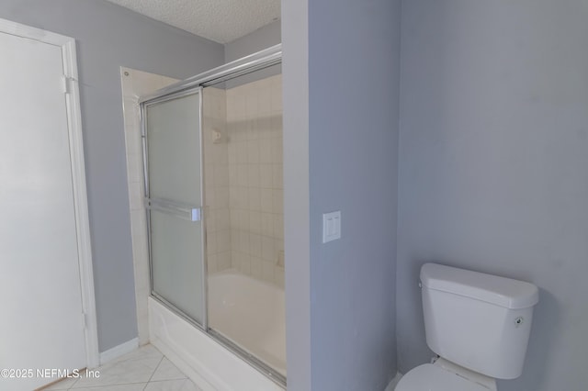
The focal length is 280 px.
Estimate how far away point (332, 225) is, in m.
1.049
